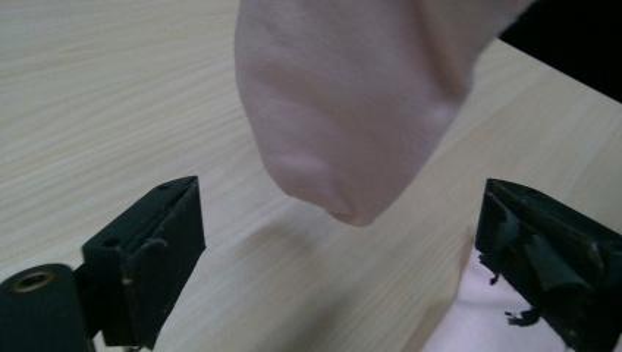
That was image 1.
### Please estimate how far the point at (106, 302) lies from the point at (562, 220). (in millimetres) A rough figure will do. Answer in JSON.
{"estimate_mm": 96}

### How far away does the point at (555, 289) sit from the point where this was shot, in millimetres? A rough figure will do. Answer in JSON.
{"estimate_mm": 66}

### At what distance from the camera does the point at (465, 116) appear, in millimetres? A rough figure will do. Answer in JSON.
{"estimate_mm": 277}

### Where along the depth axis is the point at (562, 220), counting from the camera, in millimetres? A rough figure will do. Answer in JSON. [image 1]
{"estimate_mm": 67}

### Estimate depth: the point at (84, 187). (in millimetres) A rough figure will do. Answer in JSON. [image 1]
{"estimate_mm": 175}

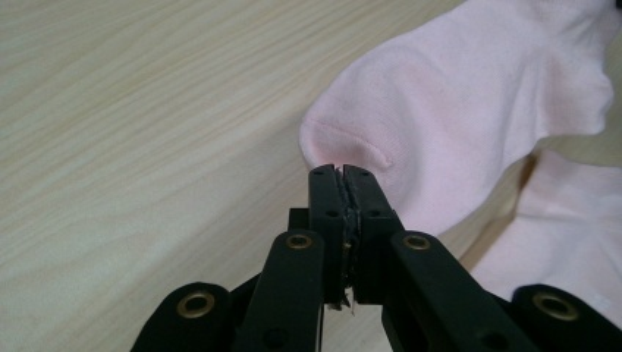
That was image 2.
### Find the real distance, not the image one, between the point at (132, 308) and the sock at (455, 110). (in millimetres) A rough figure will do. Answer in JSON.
{"estimate_mm": 166}

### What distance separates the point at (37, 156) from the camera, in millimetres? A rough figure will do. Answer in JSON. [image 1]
{"estimate_mm": 183}

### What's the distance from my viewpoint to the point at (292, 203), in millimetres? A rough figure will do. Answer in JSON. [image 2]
{"estimate_mm": 178}

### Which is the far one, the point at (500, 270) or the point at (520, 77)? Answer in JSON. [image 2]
{"estimate": "point at (500, 270)"}

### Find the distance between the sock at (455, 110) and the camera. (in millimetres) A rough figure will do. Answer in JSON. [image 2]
{"estimate_mm": 121}

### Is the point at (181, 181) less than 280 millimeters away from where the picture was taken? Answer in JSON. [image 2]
{"estimate": true}

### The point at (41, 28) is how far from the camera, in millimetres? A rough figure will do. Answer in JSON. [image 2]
{"estimate_mm": 201}

